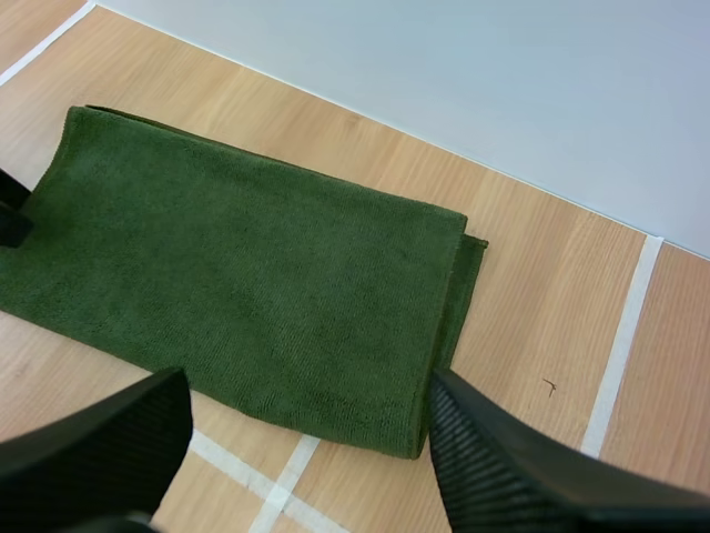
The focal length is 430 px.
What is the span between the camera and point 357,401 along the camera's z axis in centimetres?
28.2

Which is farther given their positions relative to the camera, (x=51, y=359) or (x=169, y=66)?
(x=169, y=66)

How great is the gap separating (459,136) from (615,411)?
240mm

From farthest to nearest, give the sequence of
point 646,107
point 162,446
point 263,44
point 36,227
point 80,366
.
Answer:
point 263,44
point 36,227
point 80,366
point 646,107
point 162,446

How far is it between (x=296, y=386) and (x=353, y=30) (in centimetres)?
26.8

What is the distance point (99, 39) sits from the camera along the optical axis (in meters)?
0.445

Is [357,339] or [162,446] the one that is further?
[357,339]

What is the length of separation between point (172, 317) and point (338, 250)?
0.429ft

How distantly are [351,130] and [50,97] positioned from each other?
295 millimetres

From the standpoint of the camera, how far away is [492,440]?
7.5 centimetres

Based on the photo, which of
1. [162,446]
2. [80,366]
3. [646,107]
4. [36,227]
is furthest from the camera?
[36,227]

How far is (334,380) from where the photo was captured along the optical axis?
289 millimetres

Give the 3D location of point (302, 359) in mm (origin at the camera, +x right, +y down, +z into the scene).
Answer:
(-40, 61, 297)

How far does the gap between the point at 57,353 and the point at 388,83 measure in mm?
329

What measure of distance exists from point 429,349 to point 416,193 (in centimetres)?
13.7

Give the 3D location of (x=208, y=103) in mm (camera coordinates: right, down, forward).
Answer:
(-145, -159, 408)

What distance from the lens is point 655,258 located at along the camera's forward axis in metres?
0.338

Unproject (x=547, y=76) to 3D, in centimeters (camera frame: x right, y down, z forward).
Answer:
(12.2, -12.7, 27.8)

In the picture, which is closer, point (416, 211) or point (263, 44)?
point (416, 211)

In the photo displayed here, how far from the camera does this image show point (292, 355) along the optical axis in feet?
0.977

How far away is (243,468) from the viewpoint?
10.95 inches

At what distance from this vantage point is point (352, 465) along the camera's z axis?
10.97 inches

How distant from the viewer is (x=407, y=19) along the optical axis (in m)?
0.296
